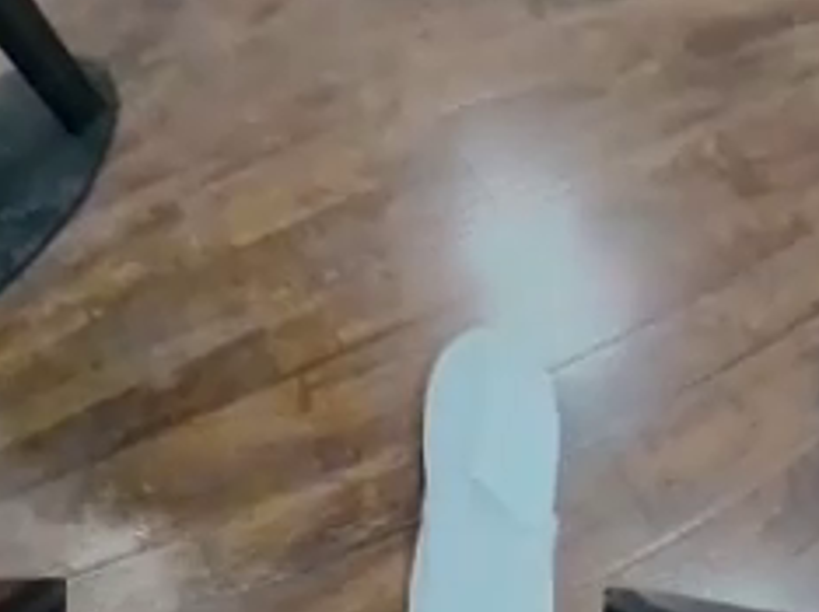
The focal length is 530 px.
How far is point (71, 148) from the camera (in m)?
0.725
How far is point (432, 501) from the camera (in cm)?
41.6
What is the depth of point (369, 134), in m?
0.614
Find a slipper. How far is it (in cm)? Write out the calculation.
Position in the image: (491, 519)
Opposite edges: (421, 521), (557, 528)
Apparent size = √((557 - 421)² + (528 - 521)²) = 136 px
True size ≈ 10.8 cm
Distance from the camera = focal length · true size / apparent size = 530 · 10.8 / 136 = 42.1 cm
